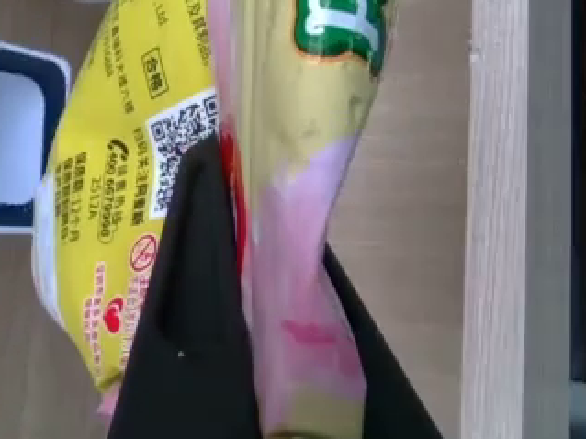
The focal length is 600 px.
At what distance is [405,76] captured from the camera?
0.493m

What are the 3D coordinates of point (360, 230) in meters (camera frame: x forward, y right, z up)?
(0.498, 0.052, -0.008)

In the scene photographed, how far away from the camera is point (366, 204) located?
49.9 centimetres

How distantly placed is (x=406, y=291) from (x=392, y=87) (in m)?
0.162

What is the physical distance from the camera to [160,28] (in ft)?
0.386

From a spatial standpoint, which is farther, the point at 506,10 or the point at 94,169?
the point at 506,10

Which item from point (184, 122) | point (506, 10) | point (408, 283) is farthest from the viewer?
point (408, 283)

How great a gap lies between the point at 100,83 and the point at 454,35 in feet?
1.306

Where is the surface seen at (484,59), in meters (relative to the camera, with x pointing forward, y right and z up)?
(0.319, 0.094, 0.081)

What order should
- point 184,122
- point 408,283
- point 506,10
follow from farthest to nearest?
point 408,283 → point 506,10 → point 184,122

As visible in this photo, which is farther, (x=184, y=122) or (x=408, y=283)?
(x=408, y=283)

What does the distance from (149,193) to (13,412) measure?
11.76 inches

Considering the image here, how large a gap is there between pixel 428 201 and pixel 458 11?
14.5cm

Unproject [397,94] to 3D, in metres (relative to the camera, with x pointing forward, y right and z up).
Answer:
(0.496, 0.081, 0.100)

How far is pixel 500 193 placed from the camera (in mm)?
309

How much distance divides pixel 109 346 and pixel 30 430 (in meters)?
0.296

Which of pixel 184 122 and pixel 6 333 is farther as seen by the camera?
pixel 6 333

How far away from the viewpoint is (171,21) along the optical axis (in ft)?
0.381

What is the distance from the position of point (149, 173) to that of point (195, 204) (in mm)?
26

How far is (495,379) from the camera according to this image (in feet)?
0.976

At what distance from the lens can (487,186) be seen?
1.020 ft

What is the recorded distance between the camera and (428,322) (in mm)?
461

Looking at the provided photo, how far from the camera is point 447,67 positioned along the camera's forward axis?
0.476 meters
